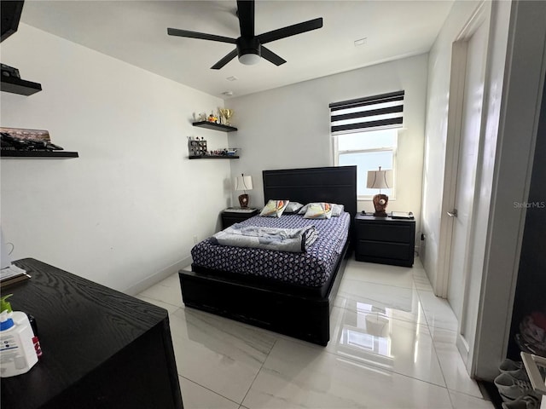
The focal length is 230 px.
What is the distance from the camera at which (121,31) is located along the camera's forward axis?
2008 mm

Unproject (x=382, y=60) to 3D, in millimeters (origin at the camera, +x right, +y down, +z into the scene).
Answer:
(1390, -1833, 2939)

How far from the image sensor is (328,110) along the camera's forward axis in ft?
11.3

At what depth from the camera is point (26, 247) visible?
1.87 meters

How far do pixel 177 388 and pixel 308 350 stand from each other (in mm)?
1230

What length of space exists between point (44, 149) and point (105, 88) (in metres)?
0.91

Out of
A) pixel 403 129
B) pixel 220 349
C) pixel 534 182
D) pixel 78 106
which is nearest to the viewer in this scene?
pixel 534 182

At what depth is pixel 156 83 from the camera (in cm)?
287

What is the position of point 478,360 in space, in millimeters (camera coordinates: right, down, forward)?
(1247, 946, 1409)

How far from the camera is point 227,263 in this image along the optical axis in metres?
2.11

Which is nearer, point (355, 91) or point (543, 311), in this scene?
point (543, 311)

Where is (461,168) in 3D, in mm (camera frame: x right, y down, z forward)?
(1612, -311, 1987)

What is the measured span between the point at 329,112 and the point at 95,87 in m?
2.85

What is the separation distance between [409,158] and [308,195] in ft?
4.82

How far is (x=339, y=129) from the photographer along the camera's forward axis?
3387mm

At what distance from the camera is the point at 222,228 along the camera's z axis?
4.12 meters

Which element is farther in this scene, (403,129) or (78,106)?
(403,129)

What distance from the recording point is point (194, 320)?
7.08 ft

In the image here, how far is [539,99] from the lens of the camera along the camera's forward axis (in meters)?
1.14

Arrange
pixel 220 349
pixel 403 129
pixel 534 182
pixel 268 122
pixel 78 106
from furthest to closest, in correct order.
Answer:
pixel 268 122 → pixel 403 129 → pixel 78 106 → pixel 220 349 → pixel 534 182

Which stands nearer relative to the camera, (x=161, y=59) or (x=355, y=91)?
(x=161, y=59)

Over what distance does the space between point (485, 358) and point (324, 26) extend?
2779 mm

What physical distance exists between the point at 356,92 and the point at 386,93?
15.7 inches
